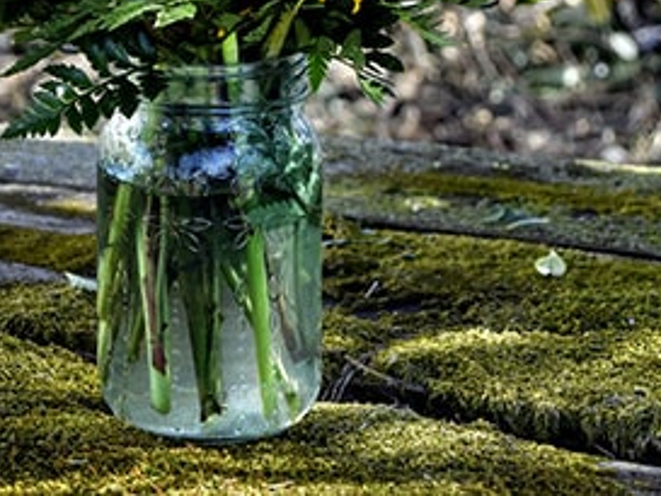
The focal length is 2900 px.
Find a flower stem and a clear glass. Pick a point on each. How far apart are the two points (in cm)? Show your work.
Flower stem: pixel (156, 298), depth: about 129.2 cm
Clear glass: pixel (214, 255), depth: about 128.1 cm
Offset across the image: about 3.3 cm
Depth offset = 129.2 - 128.1 = 1.1 cm
Distance = sqrt(offset across the image^2 + depth offset^2) = sqrt(3.3^2 + 1.1^2) = 3.5 cm
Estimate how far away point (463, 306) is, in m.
1.500
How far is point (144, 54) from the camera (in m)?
1.248
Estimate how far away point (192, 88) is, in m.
1.284
